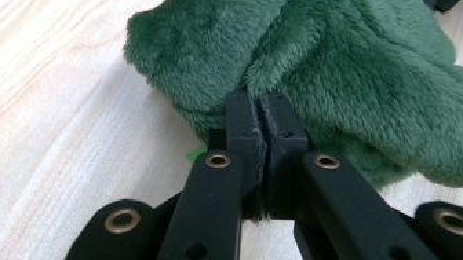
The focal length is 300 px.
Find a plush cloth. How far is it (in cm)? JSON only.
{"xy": [292, 18], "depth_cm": 11.1}
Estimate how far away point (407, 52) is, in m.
0.084
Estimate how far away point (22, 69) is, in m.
0.146
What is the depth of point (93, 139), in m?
0.136
